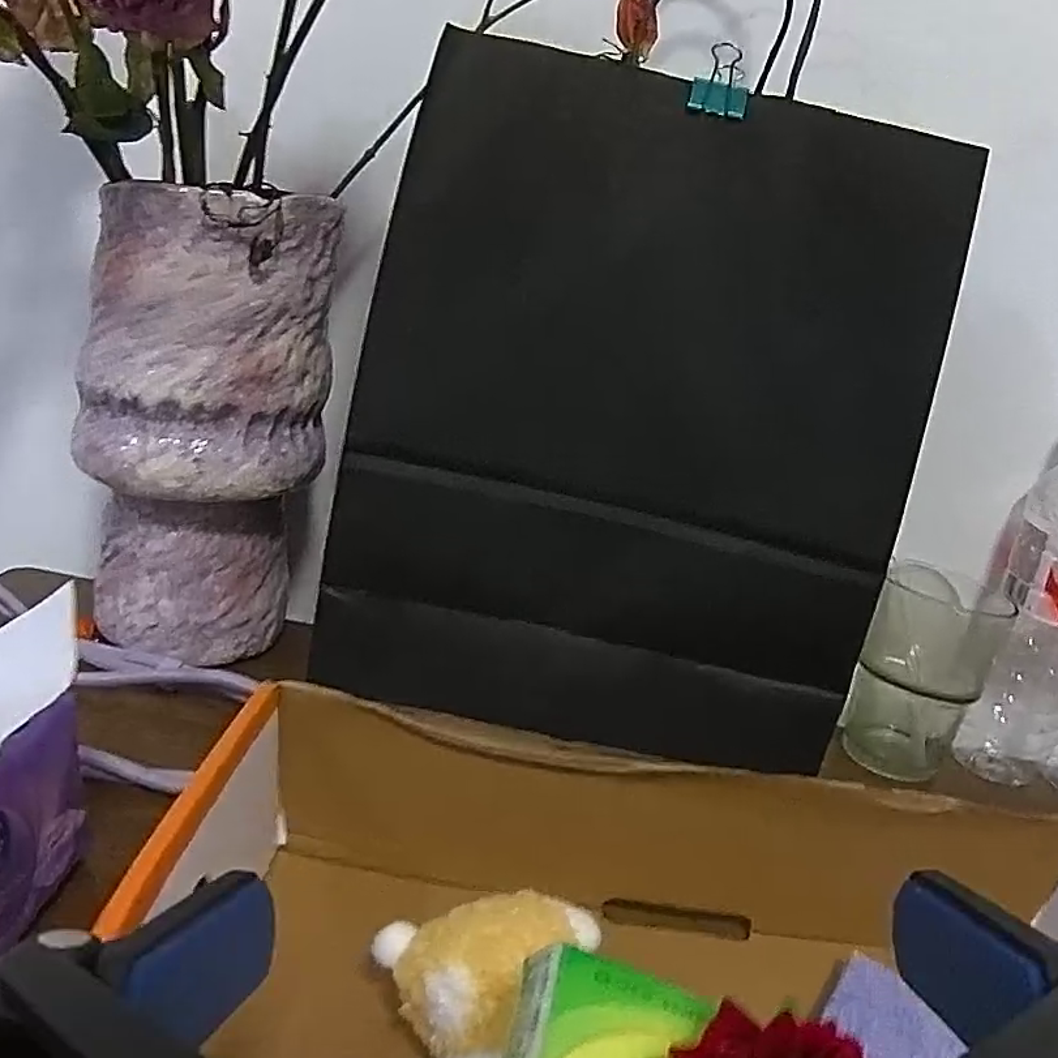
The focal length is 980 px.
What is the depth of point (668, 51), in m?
0.457
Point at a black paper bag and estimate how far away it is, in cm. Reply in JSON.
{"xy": [645, 415], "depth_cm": 42.3}
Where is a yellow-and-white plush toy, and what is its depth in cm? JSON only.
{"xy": [461, 977], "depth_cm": 25.5}
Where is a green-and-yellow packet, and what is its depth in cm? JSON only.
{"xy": [592, 1054], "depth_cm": 19.4}
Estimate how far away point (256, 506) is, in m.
0.468
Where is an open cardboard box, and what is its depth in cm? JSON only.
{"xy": [698, 808], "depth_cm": 35.0}
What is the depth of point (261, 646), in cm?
50.3
